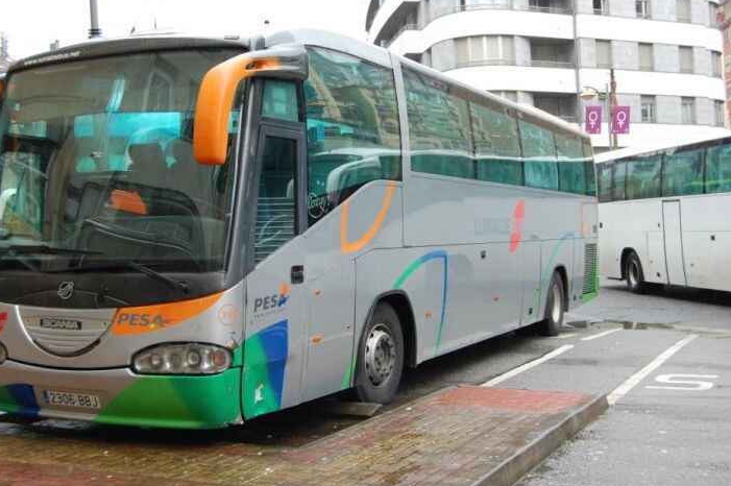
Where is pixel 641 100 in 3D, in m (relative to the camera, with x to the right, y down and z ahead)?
(16.73, -8.62, 51.22)

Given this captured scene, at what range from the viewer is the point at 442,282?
29.9 ft

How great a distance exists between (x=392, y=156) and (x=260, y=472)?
3793 millimetres

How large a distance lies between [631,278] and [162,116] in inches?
716

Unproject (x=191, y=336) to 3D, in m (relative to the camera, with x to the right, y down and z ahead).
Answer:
(-1.14, 0.61, 5.53)

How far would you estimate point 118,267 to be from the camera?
5.70m

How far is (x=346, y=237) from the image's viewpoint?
7.10 meters

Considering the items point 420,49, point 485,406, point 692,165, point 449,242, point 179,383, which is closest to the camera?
point 179,383

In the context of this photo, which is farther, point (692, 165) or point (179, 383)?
point (692, 165)

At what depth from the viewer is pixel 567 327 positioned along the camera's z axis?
49.3 feet

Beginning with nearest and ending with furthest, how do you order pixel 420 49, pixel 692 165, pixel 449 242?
1. pixel 449 242
2. pixel 692 165
3. pixel 420 49

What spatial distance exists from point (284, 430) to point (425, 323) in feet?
6.99

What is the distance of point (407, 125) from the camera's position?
8.50m

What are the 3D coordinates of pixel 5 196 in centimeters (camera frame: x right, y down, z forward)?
(-268, -35, 626)

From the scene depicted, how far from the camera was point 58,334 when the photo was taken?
5799mm

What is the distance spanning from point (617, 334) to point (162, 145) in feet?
33.1

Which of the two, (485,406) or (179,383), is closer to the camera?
(179,383)

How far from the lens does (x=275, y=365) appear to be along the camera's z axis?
6.09 metres

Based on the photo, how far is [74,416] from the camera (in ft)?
19.4

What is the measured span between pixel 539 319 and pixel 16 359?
8.78 metres

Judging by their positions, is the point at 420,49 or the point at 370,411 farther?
the point at 420,49

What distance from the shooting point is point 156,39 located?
19.9 feet

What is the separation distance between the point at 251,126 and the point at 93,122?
3.78 feet
